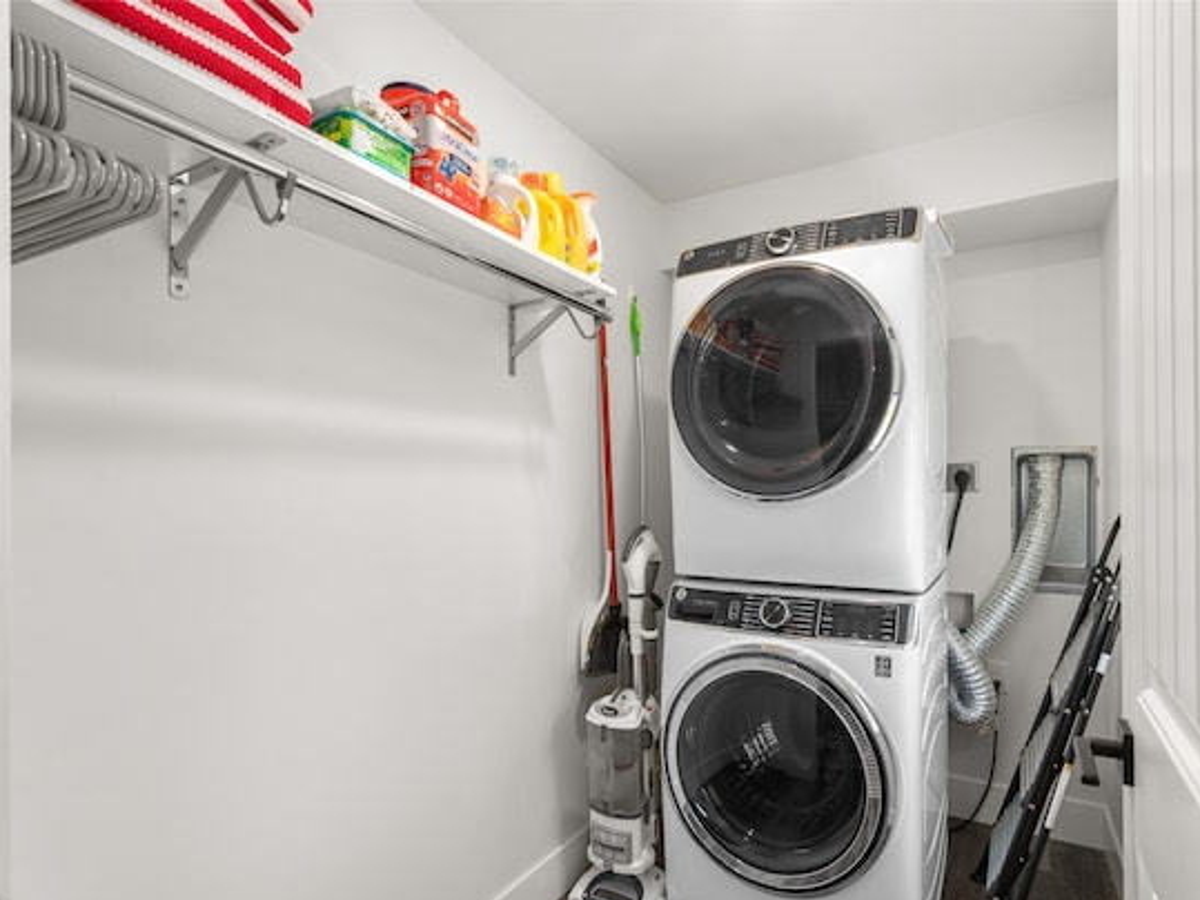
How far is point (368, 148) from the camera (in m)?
1.15
